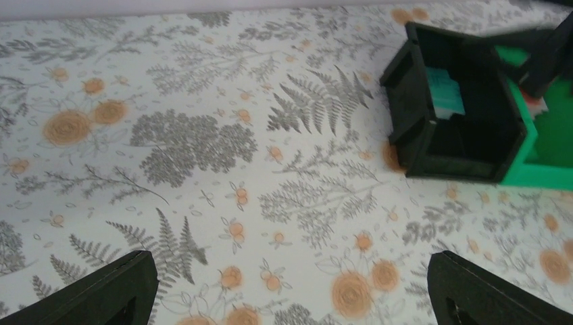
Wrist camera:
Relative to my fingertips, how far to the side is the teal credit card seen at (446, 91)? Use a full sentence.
Centering the tool tip on the teal credit card seen at (446, 91) calls for a sideways translation of 0.206 m to the right.
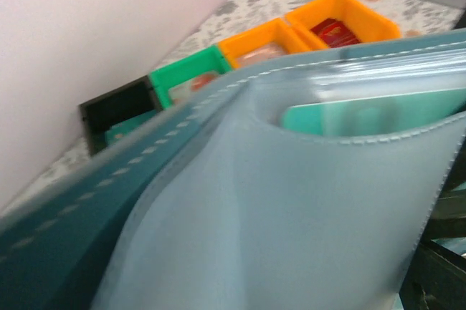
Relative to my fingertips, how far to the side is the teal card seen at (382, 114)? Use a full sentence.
Centering the tool tip on the teal card seen at (382, 114) calls for a sideways translation of 0.031 m to the right.
